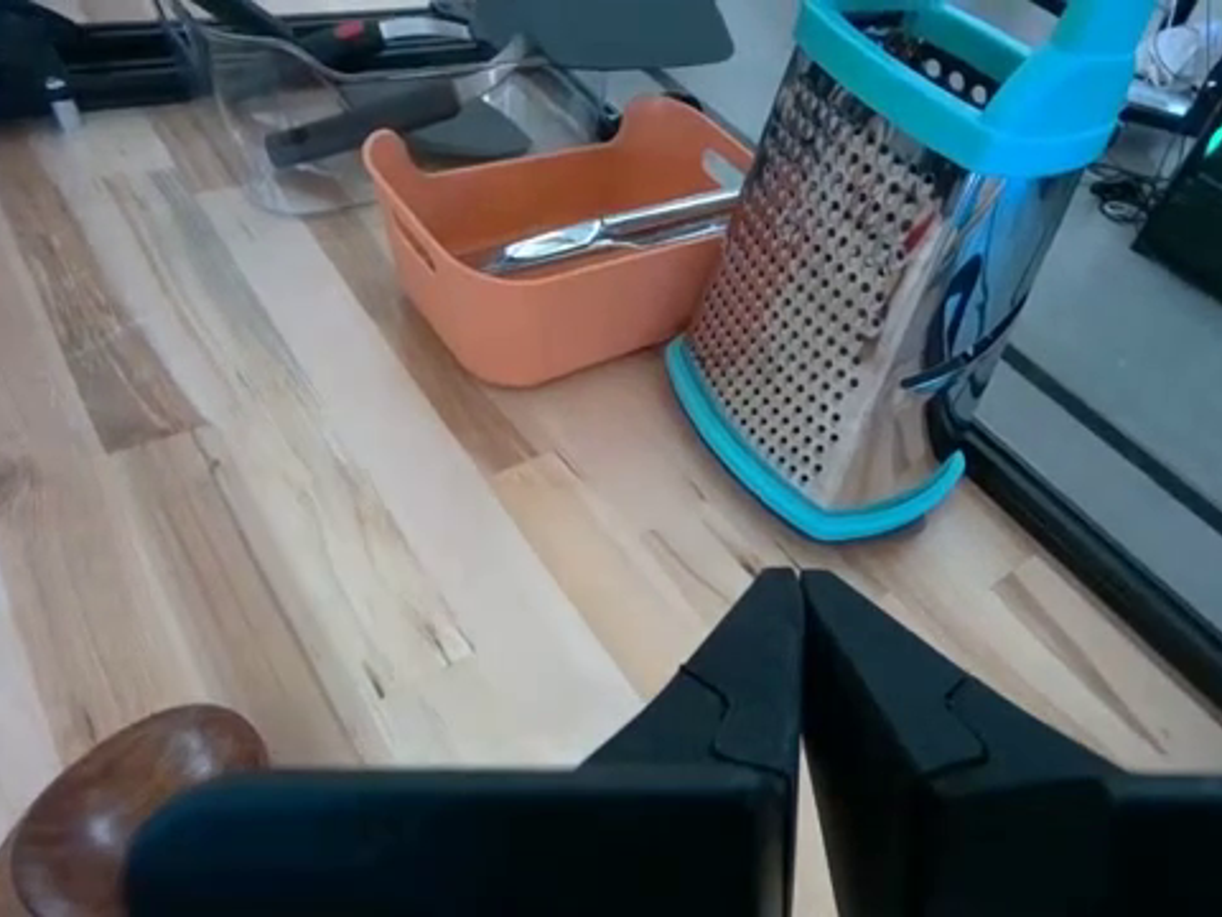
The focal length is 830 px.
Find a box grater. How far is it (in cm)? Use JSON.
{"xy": [938, 128], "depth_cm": 27.4}
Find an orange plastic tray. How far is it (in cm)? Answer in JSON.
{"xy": [530, 327], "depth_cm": 38.5}
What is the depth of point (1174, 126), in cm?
318.0
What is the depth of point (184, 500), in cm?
34.5
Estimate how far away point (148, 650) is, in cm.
30.1
